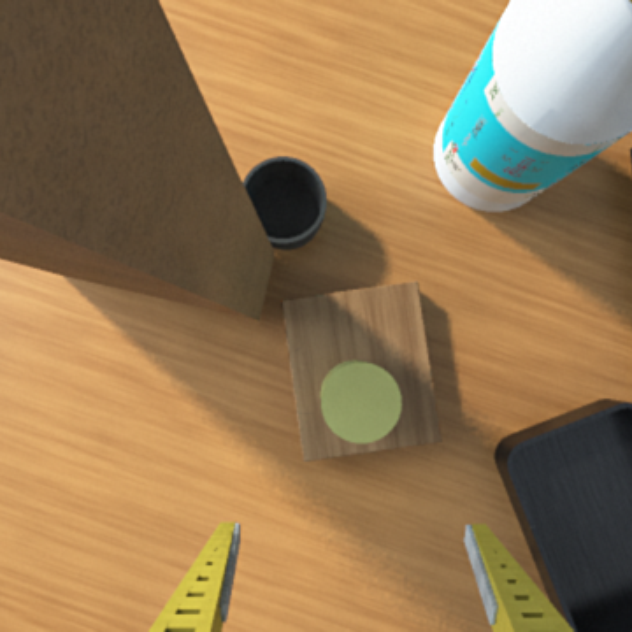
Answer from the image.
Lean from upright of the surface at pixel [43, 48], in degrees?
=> 0°.
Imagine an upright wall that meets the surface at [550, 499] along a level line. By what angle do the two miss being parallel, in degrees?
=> 90°.
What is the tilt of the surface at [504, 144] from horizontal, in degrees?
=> 90°.
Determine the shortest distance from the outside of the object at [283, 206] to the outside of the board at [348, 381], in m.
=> 0.021 m.
